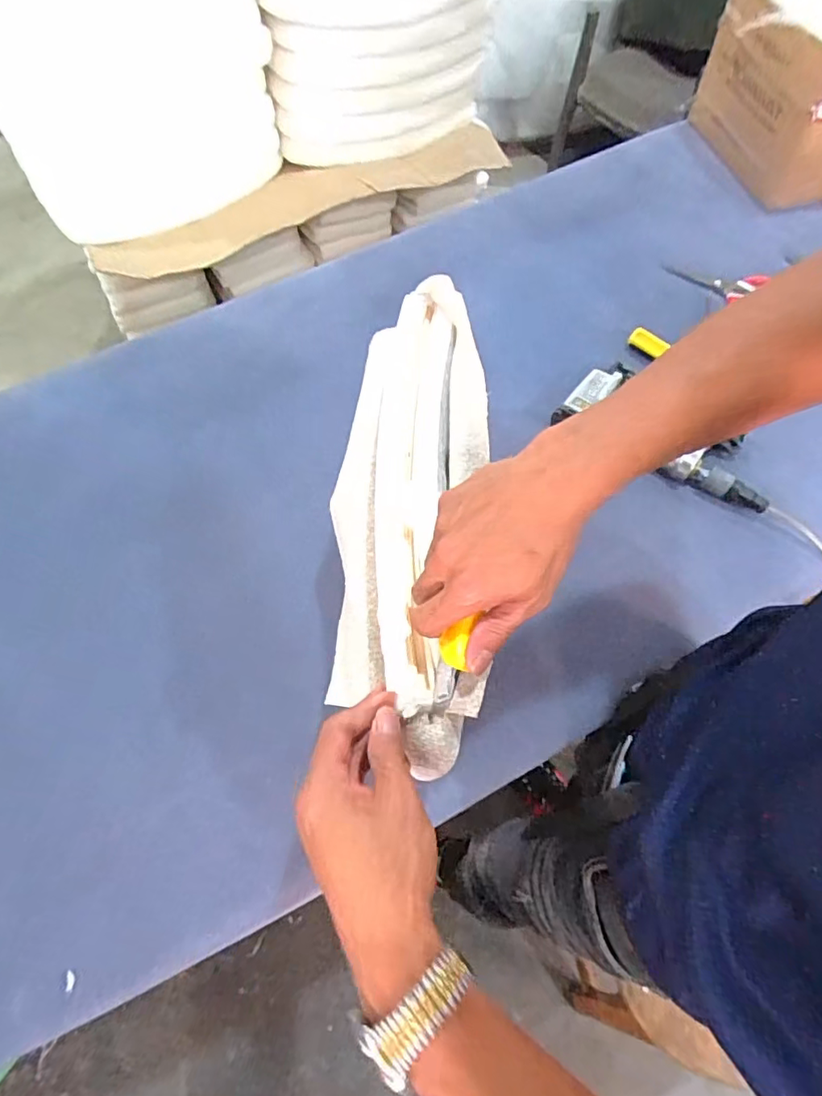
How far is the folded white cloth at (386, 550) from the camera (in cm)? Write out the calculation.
Opposite edges: (427, 278), (421, 782)
Real size ≈ 42.4 cm
Size in the image = √((427 - 421)² + (782 - 278)²) = 504 px
Focal length ≈ 540 px
Depth = focal length · real size / size in the image = 540 · 42.4 / 504 = 45.4 cm
